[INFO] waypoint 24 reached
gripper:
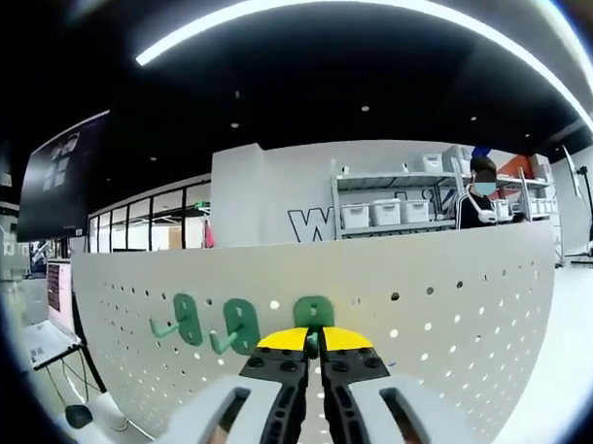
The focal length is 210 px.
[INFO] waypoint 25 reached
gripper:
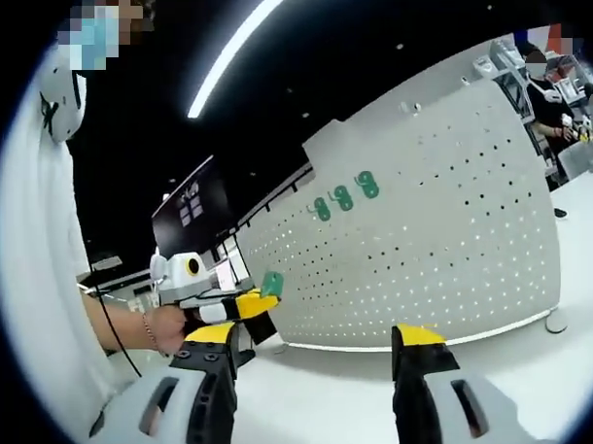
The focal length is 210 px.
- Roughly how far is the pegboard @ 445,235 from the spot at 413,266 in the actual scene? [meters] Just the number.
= 0.07
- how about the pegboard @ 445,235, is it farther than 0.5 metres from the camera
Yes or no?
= no
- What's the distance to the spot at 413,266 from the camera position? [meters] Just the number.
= 0.28
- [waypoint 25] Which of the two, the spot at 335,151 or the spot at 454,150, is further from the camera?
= spot at 335,151
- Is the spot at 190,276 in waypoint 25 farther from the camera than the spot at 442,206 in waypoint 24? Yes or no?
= no
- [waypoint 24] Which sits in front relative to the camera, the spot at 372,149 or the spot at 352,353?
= spot at 352,353
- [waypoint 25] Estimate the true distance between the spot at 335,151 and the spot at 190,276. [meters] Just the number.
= 3.06
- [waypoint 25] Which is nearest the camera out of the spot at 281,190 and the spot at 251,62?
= spot at 251,62
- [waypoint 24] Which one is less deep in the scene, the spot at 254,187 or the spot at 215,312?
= spot at 215,312
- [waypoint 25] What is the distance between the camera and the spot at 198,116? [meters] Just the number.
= 1.70
